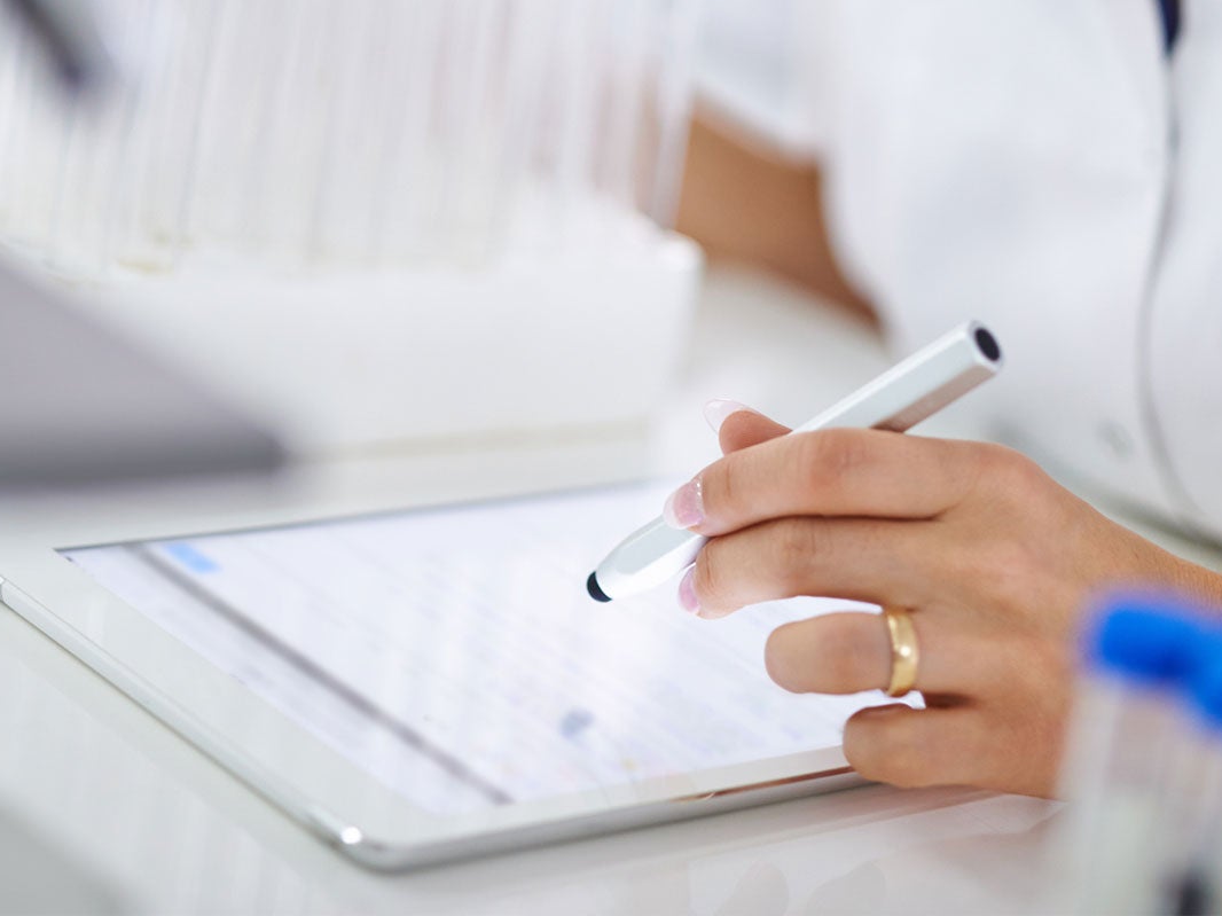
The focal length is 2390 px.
The distance of the tablet at pixel (437,671) from the white stylus at pixel (858,408) is about 5 inches.
The white stylus sits 21 inches from the camera.
